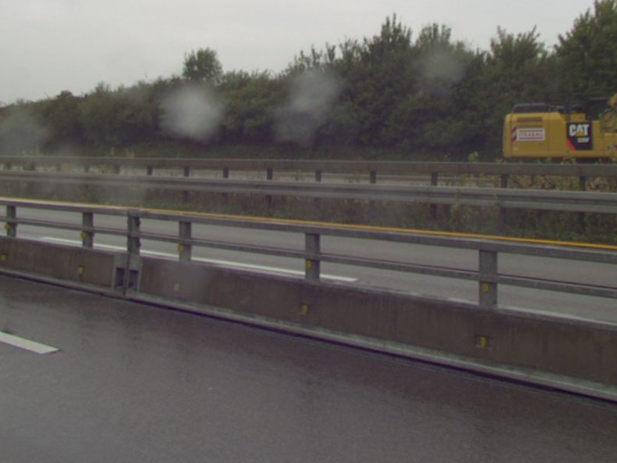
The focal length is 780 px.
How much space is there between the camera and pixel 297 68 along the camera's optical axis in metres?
47.3

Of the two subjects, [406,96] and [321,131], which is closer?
[406,96]

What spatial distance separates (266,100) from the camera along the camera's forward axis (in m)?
51.6

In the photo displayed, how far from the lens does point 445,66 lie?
137 feet

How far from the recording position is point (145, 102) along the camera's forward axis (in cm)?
5849

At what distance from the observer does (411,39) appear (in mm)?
44494

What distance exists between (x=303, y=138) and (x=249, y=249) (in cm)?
3737

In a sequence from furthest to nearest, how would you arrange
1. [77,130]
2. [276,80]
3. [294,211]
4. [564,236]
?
[77,130] > [276,80] > [294,211] > [564,236]

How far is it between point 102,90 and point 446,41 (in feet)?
109

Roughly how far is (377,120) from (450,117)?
4.24m

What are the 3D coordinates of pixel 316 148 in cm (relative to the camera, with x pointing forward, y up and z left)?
(4690, 492, -48)

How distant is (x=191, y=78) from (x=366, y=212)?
42913 mm

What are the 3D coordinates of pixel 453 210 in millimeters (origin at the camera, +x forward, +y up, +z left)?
(14298, 381, -2620)

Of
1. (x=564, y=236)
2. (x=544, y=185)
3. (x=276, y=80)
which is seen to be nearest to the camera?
(x=564, y=236)

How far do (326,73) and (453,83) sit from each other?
370 inches

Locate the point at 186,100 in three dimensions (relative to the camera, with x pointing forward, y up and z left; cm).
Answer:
(5434, 903, 861)

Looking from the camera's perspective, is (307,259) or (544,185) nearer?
(307,259)

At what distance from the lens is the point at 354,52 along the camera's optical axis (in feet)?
152

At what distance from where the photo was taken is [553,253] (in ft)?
34.9

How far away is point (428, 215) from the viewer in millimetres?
14223

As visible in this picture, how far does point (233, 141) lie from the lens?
51.0 m

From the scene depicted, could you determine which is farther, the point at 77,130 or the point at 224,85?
the point at 77,130

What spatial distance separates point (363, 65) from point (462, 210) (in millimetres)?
32783
